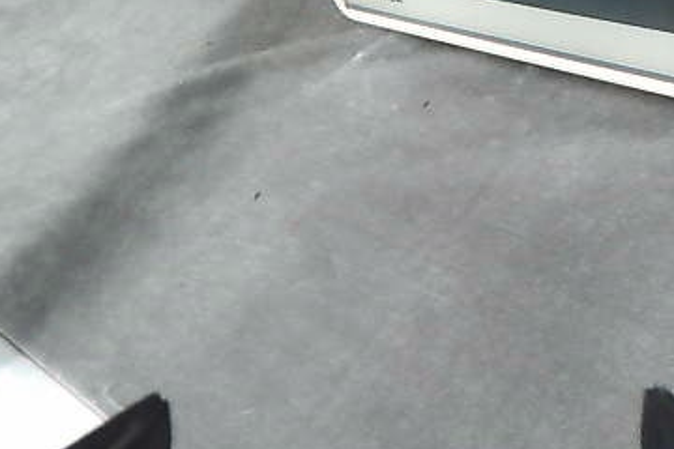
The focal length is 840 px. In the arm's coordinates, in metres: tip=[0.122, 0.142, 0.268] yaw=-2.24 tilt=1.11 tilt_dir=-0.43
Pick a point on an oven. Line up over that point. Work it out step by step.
Oven: at (577, 32)
Spot straight below the gripper: below the image
Error right in the image: about 0.012 m
Error up in the image: about 0.293 m
Image right, in the arm's axes = (cos(yaw), sin(yaw)) = (cos(-2.24), sin(-2.24)) = (-0.620, -0.784)
Image up, in the arm's axes = (-sin(yaw), cos(yaw)) = (0.784, -0.620)
Move = error right * image right + error up * image up = 0.012 * (-0.620, -0.784) + 0.293 * (0.784, -0.620) = (0.222, -0.191) m
Goal = tip + move = (0.122, 0.142) + (0.222, -0.191) = (0.344, -0.049) m
Length of the move = sqrt(0.222^2 + (-0.191)^2) = 0.293 m
Already lined up (within 0.02 m)? 0.293 >= 0.02, so no
